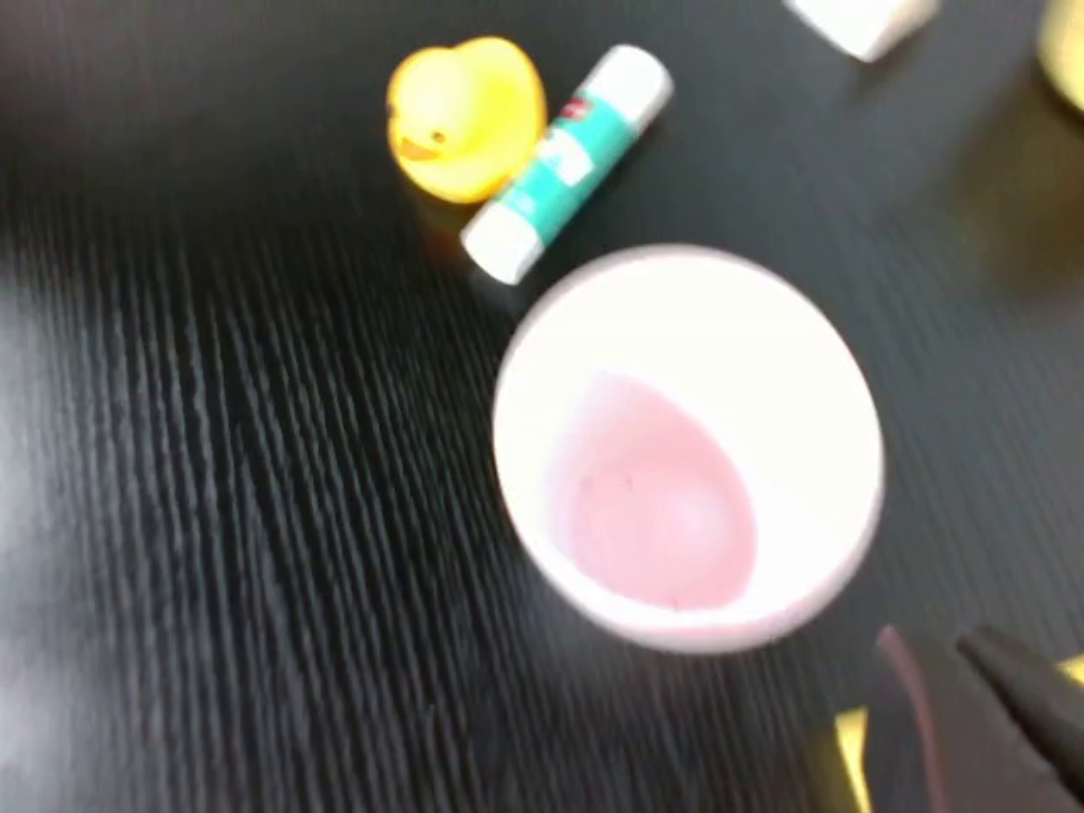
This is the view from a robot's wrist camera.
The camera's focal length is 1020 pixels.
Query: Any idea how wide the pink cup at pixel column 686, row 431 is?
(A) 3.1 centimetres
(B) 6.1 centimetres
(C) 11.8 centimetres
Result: C
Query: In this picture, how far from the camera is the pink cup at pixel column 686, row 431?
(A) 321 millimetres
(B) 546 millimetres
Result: A
